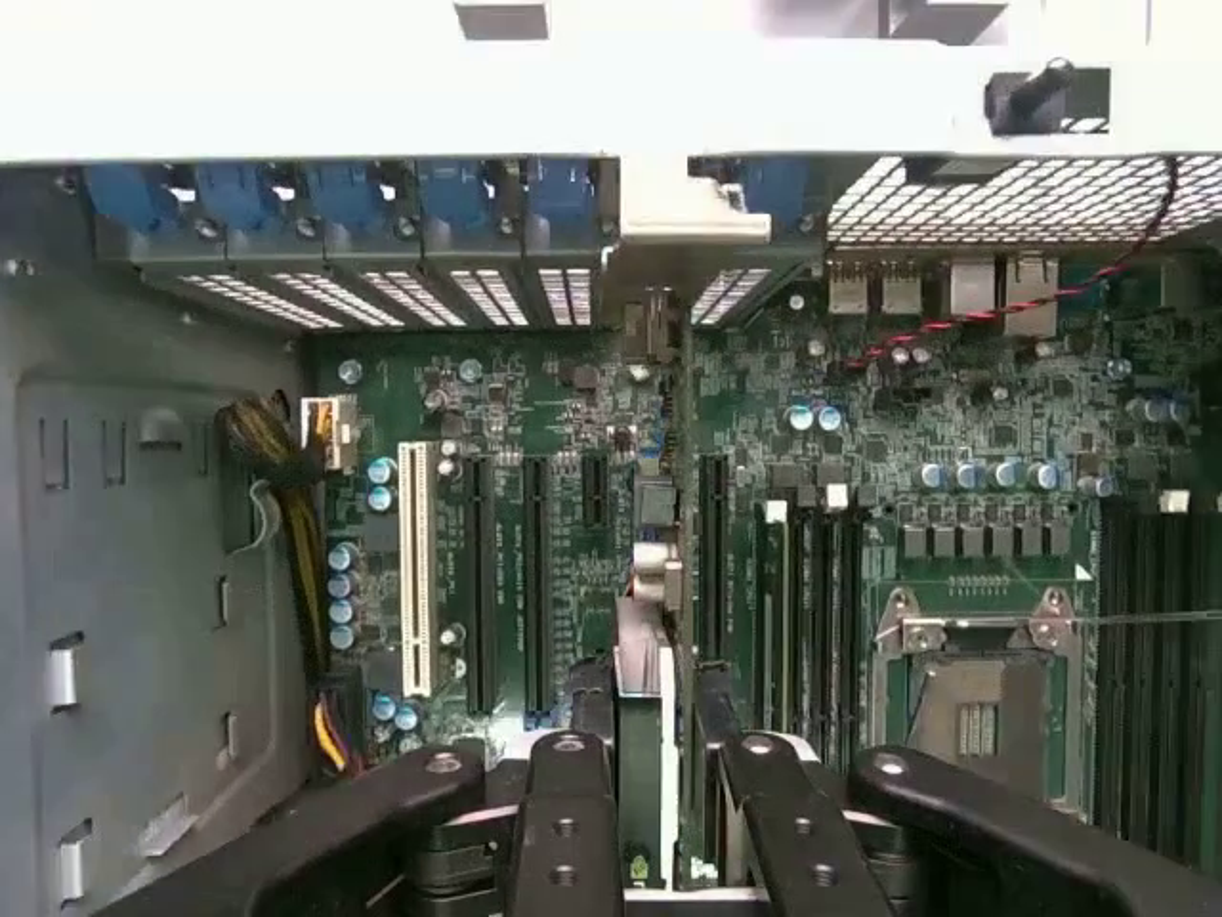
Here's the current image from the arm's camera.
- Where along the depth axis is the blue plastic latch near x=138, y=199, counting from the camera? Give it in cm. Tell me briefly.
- It's about 14.0 centimeters away.
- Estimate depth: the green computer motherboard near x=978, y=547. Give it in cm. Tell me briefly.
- 26.0 centimeters from the camera.
